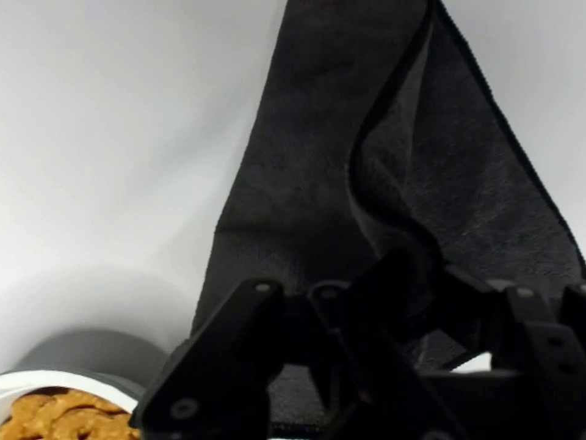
1. Point (x=581, y=169) is how far from point (x=162, y=304)? In m, please. Use a full sentence.
Taking depth into account, point (x=162, y=304) and point (x=581, y=169) are 0.26 m apart.
2. If I'm looking through this camera, how far away is point (x=86, y=205)? In m, please. Use a full sentence.
From the viewpoint of this photo, point (x=86, y=205) is 0.27 m away.
3. Point (x=571, y=75) — depth? In m, please. Use a full sentence.
Point (x=571, y=75) sits 0.24 m from the camera.
4. By how much does the camera's distance to point (x=112, y=417) exceed its distance to point (x=555, y=378)? In m, please. Use a full sentence.
In this image, point (x=112, y=417) is behind point (x=555, y=378) by roughly 0.16 m.
5. What's the camera's distance to point (x=581, y=169)? In m, please. Use a full sentence.
The estimated depth of point (x=581, y=169) from the camera is 0.25 m.
6. Give me the range from the camera to point (x=162, y=304). In m, please. Use a full sentence.
The distance between the lens and point (x=162, y=304) is 0.28 m.
